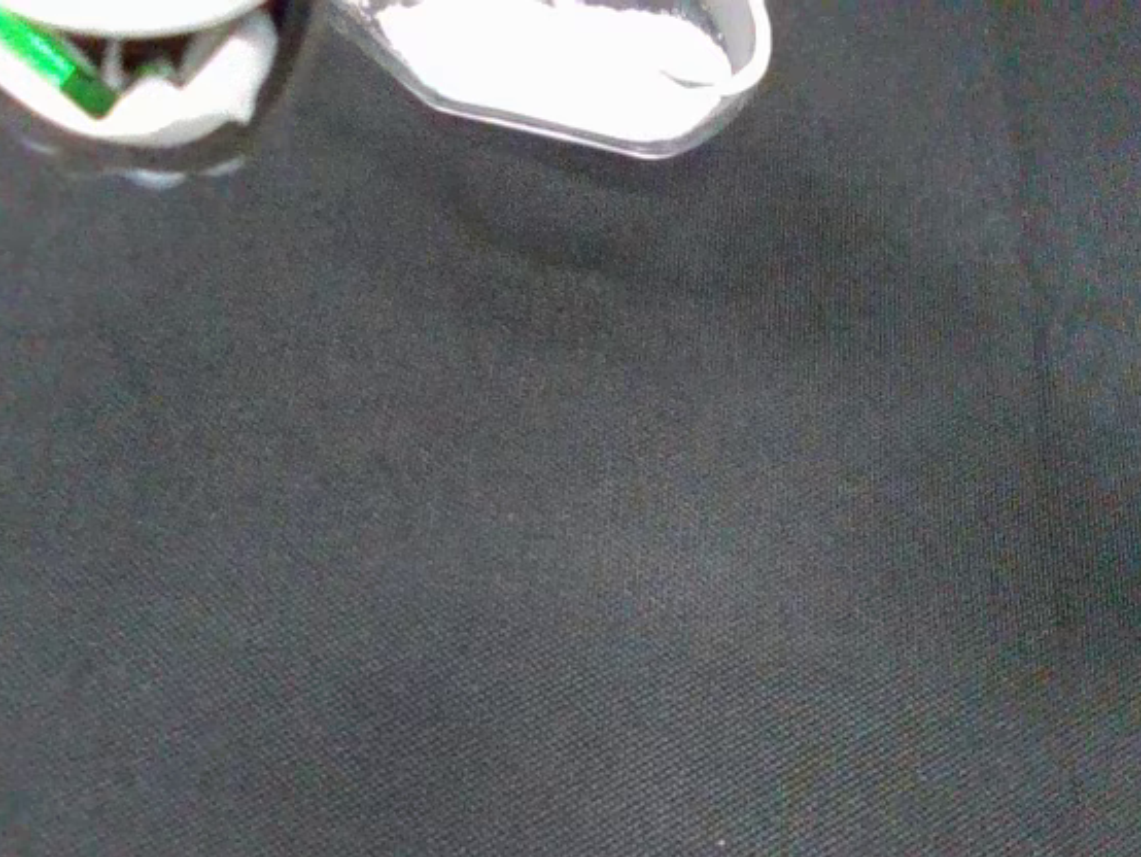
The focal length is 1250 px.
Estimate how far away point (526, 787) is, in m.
0.147
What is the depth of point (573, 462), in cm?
16.7
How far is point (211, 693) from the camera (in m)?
0.147
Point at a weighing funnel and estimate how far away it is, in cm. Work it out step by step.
Position in the image: (575, 64)
Edge pixels: (396, 80), (761, 80)
Span in the image = 761 - 396 = 365 px
Actual span: about 5.4 cm
Distance from the camera = focal length * actual span / span in the image = 1250 * 5.4 / 365 = 18.5 cm
